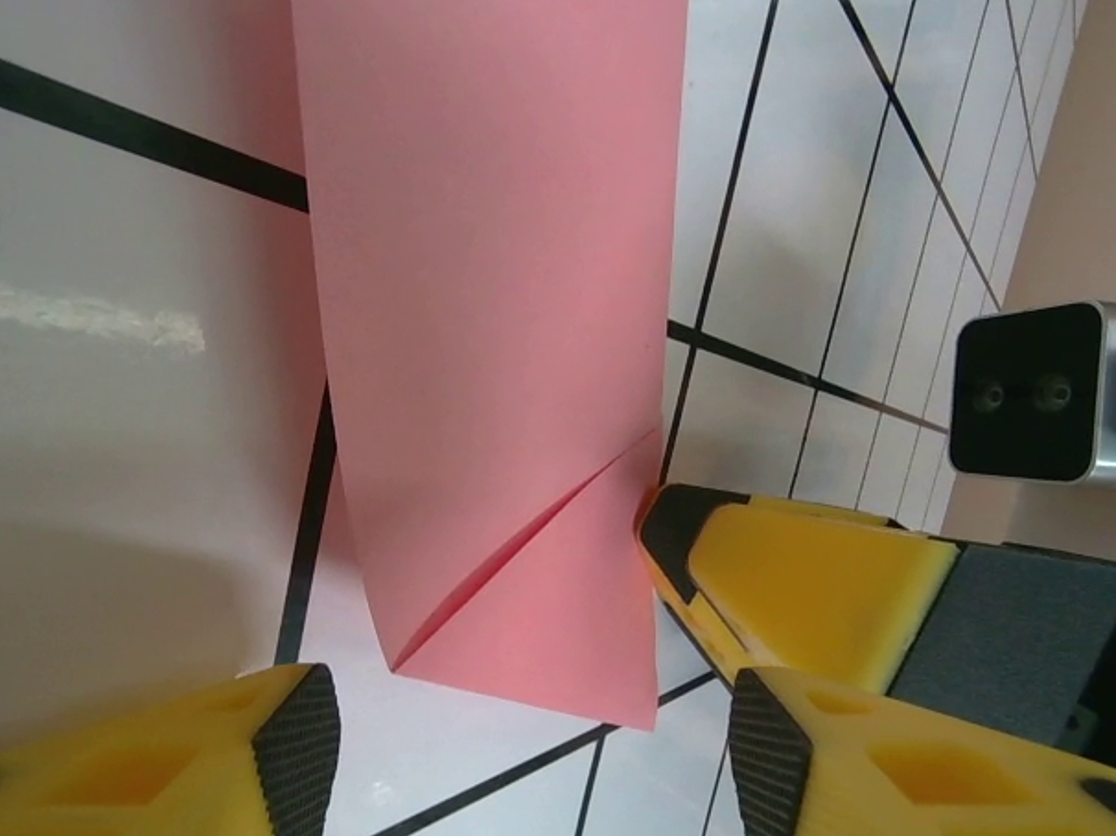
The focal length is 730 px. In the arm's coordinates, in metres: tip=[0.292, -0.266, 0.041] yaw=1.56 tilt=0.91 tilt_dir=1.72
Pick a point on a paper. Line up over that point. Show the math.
Paper: pixel (490, 337)
Going straight down, the gripper lands at: (382, 618)
Gap right in the image ~ 0.022 m
Gap up in the image ~ 0.040 m
Image right, in the arm's axes = (cos(yaw), sin(yaw)) = (cos(1.56), sin(1.56)) = (0.011, 1.000)
Image up, in the arm's axes = (-sin(yaw), cos(yaw)) = (-1.000, 0.011)
Move = gap right * image right + gap up * image up = 0.022 * (0.011, 1.000) + 0.040 * (-1.000, 0.011) = (-0.040, 0.022) m
Goal = tip + move = (0.292, -0.266) + (-0.040, 0.022) = (0.252, -0.244) m
Length of the move = sqrt((-0.040)**2 + 0.022**2) = 0.046 m
Lined up already (within 0.02 m)? 0.046 >= 0.02, so no
